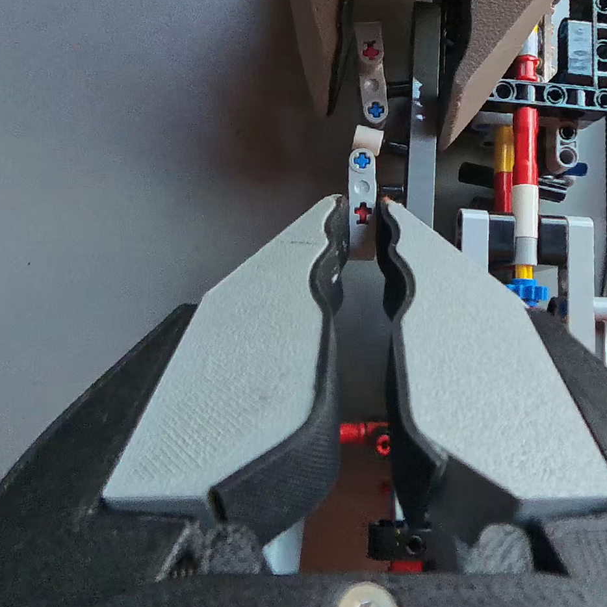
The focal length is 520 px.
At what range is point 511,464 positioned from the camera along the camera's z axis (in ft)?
0.222

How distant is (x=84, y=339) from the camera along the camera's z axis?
0.184 meters

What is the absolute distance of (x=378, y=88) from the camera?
148 millimetres

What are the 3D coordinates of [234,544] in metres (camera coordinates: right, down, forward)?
(-0.007, 0.026, 0.063)

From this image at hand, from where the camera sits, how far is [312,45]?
13.8 centimetres

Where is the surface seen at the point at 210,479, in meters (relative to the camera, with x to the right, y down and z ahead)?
(-0.011, 0.021, 0.070)

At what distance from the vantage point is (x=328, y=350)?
0.090 meters

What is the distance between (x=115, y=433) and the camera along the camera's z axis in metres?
0.077

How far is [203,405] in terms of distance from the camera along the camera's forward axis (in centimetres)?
8.0

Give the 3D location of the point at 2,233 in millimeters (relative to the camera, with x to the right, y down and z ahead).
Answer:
(-95, -24, 180)

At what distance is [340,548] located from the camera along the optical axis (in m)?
0.194

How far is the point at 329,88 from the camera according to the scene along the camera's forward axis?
146 mm
